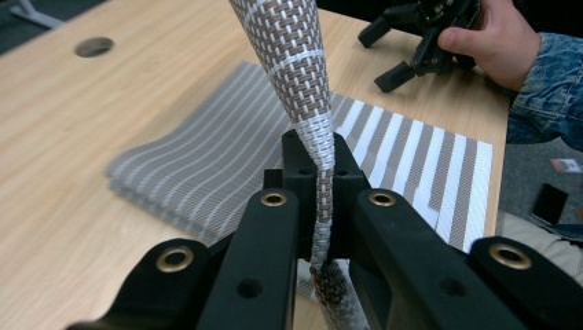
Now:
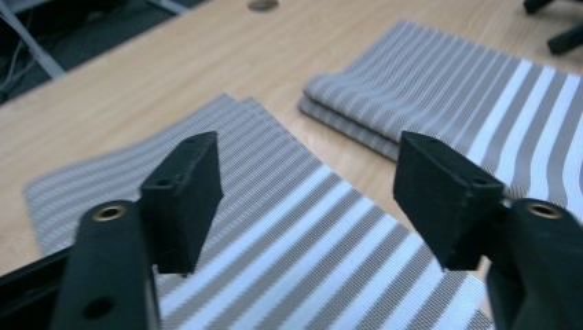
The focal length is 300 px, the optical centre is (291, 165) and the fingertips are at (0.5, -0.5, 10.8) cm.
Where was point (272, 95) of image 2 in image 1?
[86, 173]
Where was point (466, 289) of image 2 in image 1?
out of view
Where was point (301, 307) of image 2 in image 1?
out of view
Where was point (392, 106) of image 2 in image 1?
[205, 185]
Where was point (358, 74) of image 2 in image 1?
[183, 139]
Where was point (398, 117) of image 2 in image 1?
[205, 202]
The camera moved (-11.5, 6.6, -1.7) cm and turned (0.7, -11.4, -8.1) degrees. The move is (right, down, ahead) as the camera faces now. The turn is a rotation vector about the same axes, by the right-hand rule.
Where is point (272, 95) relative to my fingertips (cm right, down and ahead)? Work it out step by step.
In image 1: (86, 173)
Lens distortion: small
With the camera's turn undone = (86, 173) rotated by (-0.7, 11.4, 8.1) degrees = (164, 154)
Disparity in x = 164 − 272 = -108 px
Pixels from centre = 164 − 291 = -127 px
Depth = (focal length × move right − pixels from centre × move ahead) ÷ disparity = (300 × (-11.5) − (-127) × (-1.7)) ÷ (-108) = (-3450 − 215.9) ÷ (-108) = -3665.9 ÷ (-108) = 33.9 cm
Right of the camera = (x − centre x) × depth ÷ focal length = (272 − 291) × 33.9 ÷ 300 = -2.1 cm
Down from the camera = (y − centre y) × depth ÷ focal length = (95 − 165) × 33.9 ÷ 300 = -7.9 cm
Offset = (right, down, depth) − fingertips = (-2.1, -7.9, 33.9) − (0.5, -0.5, 10.8) = (-2.6, -7.4, 23.1) cm
Would closing now pinch that exact spot? no
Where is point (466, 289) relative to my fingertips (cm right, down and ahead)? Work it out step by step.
In image 1: out of view, so can't triangulate
Depth ≈ 20.4 cm
Right of the camera ≈ 12.1 cm
Down from the camera ≈ 8.6 cm
Offset = (right, down, depth) − fingertips = (12.1, 8.6, 20.4) − (0.5, -0.5, 10.8) = (11.6, 9.1, 9.6) cm
Would closing now pinch that exact spot? no
